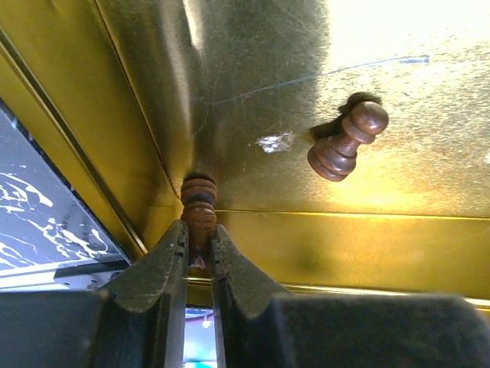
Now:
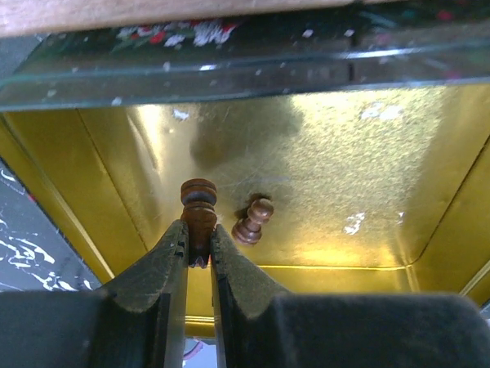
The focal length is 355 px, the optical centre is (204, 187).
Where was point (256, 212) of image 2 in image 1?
[360, 122]
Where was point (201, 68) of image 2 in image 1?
out of view
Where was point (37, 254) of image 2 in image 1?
[29, 195]
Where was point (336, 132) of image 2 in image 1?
out of view
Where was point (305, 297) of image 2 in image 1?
on the gripper
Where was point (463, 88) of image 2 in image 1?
out of view
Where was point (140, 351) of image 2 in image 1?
on the gripper
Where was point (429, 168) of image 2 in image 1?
out of view
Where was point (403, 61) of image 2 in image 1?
out of view
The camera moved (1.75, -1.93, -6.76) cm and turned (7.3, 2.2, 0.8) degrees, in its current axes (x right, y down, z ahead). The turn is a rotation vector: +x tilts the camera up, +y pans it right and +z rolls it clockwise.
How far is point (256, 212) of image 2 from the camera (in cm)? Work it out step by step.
Same point in image 1: (360, 122)
Lens distortion: small
Corrected for the turn = (360, 122) rotated by (-7.3, -2.2, -0.8) degrees = (341, 167)
Shift in x = 341 - 256 = 85 px
Pixels from centre = 341 - 204 = 137 px
Depth = (focal length * move right - pixels from centre * move ahead) / shift = (355 * 1.75 - 137 * (-6.76)) / 85 = (621.25 - (-926.12)) / 85 = 1547.37 / 85 = 18.2 cm
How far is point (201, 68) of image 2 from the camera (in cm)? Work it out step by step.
Same point in image 1: out of view, so can't triangulate
Estimated depth ≈ 8.6 cm
